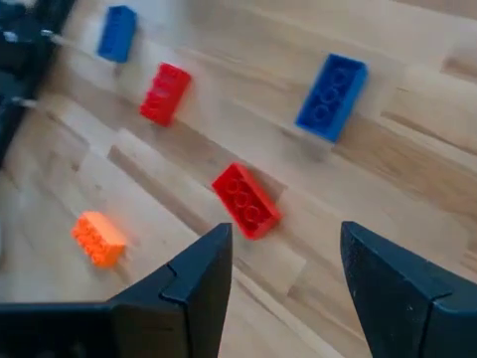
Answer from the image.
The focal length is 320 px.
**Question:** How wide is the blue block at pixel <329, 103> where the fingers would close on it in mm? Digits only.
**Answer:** 35

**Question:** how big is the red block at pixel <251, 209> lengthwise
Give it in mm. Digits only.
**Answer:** 65

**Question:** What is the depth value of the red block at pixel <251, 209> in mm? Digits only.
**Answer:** 276

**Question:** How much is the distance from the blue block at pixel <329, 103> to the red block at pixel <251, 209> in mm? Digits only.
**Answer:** 108

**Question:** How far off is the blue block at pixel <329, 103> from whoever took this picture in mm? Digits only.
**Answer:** 256

